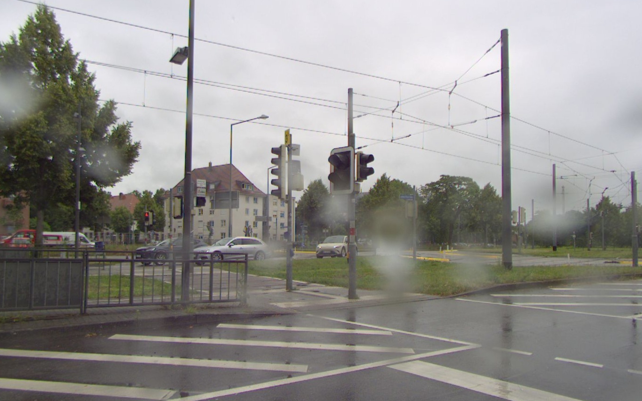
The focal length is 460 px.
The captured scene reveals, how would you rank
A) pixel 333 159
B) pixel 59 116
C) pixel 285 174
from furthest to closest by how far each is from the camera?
1. pixel 59 116
2. pixel 285 174
3. pixel 333 159

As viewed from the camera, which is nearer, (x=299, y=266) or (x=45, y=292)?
(x=45, y=292)

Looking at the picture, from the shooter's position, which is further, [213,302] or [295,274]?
[295,274]

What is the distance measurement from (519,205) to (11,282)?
122 feet

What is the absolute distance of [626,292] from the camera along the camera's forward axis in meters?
11.2

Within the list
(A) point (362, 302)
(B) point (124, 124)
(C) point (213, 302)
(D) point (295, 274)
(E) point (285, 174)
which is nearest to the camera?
(C) point (213, 302)

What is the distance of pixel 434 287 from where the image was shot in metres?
11.1

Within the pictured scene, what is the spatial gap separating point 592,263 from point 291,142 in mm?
11824

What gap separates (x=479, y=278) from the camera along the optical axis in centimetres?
1200

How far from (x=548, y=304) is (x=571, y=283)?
401 centimetres

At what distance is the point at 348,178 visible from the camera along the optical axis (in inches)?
392

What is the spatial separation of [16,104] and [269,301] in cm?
2175

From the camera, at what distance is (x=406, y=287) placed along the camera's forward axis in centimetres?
1144

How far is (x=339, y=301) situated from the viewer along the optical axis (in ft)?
30.7

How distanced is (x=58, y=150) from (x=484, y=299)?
24.9m

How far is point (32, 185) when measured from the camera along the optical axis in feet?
85.7

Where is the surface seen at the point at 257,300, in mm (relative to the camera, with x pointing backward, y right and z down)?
(-8717, -1215, 1859)

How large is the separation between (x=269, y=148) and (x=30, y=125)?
1737cm

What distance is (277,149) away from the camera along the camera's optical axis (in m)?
12.2

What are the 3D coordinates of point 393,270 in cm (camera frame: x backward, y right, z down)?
(-1748, 266, 251)

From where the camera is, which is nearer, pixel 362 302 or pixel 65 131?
pixel 362 302

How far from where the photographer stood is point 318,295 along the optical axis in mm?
9878

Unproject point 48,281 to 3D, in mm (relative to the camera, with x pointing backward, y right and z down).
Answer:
(-6434, -4039, 1155)
